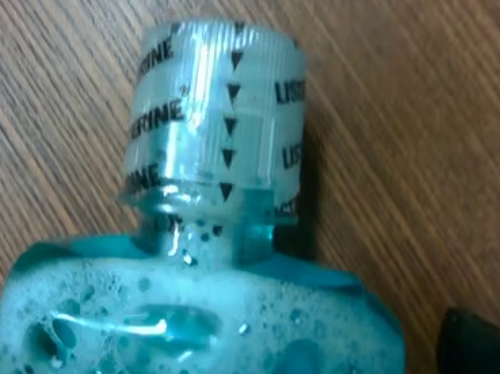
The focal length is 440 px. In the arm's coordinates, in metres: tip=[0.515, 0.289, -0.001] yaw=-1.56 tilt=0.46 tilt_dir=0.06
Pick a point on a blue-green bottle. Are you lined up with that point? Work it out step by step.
Blue-green bottle: pixel (191, 329)
Where the gripper would land: (226, 328)
Error right in the image ~ -0.005 m
Error up in the image ~ 0.010 m
Image right, in the arm's axes = (cos(yaw), sin(yaw)) = (cos(-1.56), sin(-1.56)) = (0.011, -1.000)
Image up, in the arm's axes = (-sin(yaw), cos(yaw)) = (1.000, 0.011)
Move = error right * image right + error up * image up = -0.005 * (0.011, -1.000) + 0.010 * (1.000, 0.011) = (0.010, 0.005) m
New position = tip + move = (0.515, 0.289) + (0.010, 0.005) = (0.525, 0.294) m
Length of the move = sqrt(0.010**2 + 0.005**2) = 0.011 m
Lined up (within 0.02 m)? 0.011 < 0.02, so yes
